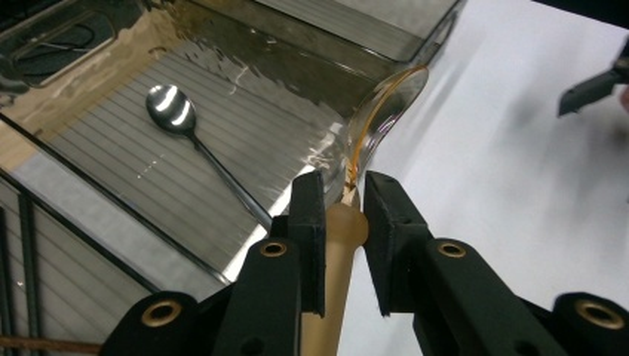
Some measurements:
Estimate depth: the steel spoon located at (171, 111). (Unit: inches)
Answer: Roughly 10.4 in
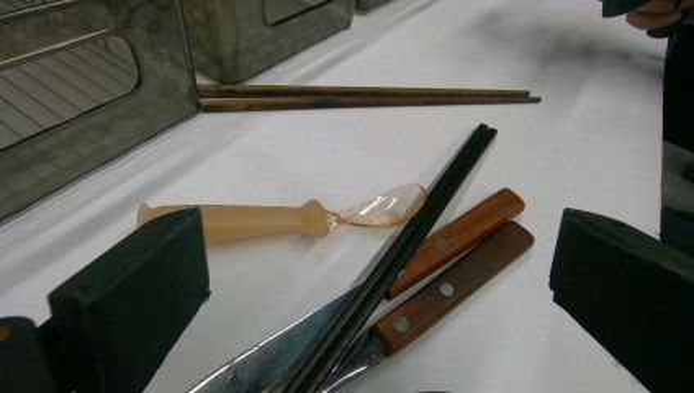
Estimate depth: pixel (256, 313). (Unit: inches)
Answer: Roughly 5.7 in
